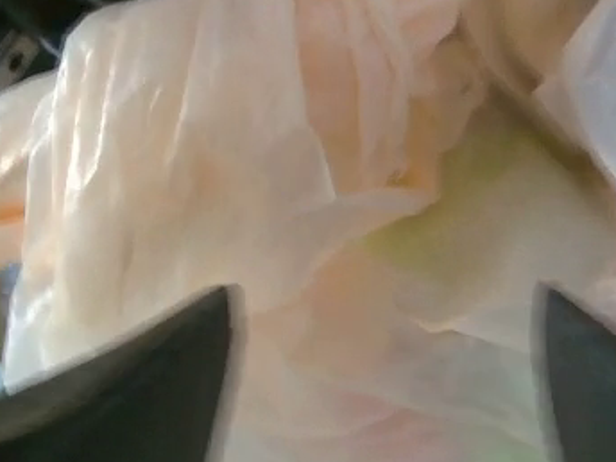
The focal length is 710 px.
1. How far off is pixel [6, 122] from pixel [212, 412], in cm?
7.8 cm.
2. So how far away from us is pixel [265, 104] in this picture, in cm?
14.2 cm.
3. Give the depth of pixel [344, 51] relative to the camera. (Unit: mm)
149 mm.
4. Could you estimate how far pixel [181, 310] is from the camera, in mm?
138 mm.
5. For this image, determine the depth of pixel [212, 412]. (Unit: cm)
14.3 cm.
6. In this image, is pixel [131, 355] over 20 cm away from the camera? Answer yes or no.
No.
